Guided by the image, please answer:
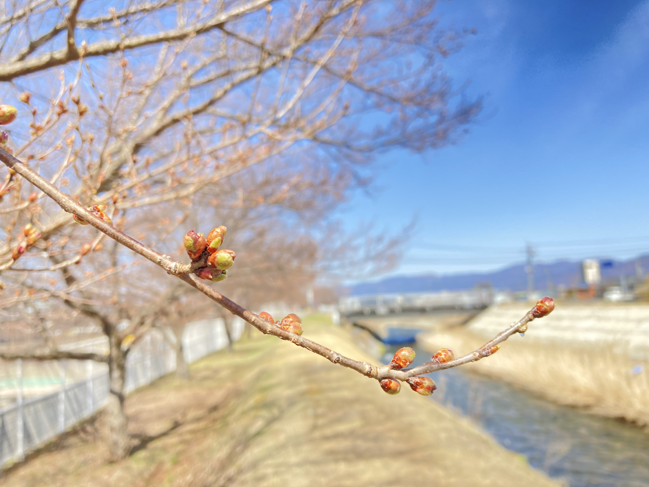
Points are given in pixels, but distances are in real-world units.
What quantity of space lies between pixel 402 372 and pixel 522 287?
56.8 meters

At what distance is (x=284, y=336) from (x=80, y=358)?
8226 mm

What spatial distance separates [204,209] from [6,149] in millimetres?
10317

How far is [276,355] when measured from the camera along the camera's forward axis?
62.8ft

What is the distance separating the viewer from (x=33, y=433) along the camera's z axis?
8969 mm

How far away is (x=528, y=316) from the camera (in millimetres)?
1068

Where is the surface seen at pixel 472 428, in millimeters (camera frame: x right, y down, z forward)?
(3366, 4193, 9758)

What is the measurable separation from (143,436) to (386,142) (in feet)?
28.0

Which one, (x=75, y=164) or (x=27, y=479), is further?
(x=27, y=479)

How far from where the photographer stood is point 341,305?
39719mm

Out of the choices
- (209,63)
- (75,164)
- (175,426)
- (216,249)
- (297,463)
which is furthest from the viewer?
(175,426)

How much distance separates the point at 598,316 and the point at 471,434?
663 inches

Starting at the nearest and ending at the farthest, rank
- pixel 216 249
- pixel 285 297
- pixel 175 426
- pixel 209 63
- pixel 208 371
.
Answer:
pixel 216 249
pixel 209 63
pixel 175 426
pixel 208 371
pixel 285 297

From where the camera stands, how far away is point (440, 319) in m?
42.3

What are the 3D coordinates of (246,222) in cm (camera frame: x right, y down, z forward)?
(-148, -40, 821)

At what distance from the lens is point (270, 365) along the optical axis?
16719 mm

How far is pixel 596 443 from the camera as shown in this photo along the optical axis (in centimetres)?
1073

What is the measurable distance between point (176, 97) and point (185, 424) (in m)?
9.42

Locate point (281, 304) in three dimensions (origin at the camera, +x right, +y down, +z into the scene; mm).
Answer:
(-4500, 6360, 44719)

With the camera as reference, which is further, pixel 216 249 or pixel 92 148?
pixel 92 148

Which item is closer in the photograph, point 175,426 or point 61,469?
point 61,469

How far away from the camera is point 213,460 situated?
322 inches

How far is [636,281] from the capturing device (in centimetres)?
3347
